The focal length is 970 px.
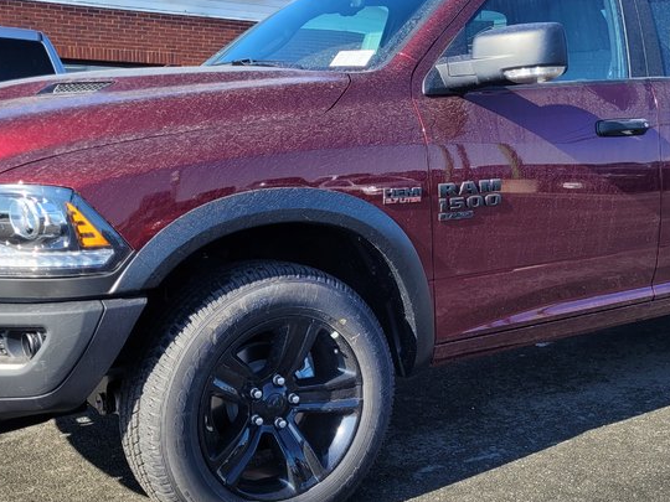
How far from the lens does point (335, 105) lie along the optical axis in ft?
9.81

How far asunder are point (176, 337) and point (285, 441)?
50cm

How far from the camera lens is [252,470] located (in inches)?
119

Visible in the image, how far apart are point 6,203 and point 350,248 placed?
3.58 feet

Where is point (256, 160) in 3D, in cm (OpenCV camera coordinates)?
(-23, -26, 282)

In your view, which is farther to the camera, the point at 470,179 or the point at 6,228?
the point at 470,179

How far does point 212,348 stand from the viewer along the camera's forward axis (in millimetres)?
2766

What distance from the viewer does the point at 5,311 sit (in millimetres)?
2600

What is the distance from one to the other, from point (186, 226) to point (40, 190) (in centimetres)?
39

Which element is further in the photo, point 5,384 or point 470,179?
point 470,179

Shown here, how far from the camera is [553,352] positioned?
16.5 feet

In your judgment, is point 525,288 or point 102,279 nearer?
point 102,279

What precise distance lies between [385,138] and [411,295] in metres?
0.52

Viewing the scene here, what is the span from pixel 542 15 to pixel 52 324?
7.03ft

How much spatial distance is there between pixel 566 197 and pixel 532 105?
0.35m

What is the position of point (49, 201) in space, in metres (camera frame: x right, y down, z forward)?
(-0.74, -0.13, 2.57)

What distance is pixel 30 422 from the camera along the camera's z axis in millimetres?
2854

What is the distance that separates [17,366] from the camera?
2645 mm

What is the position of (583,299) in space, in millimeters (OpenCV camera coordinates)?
(931, 181, 3557)

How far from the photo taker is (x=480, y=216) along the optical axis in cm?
320

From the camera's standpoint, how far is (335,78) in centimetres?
307
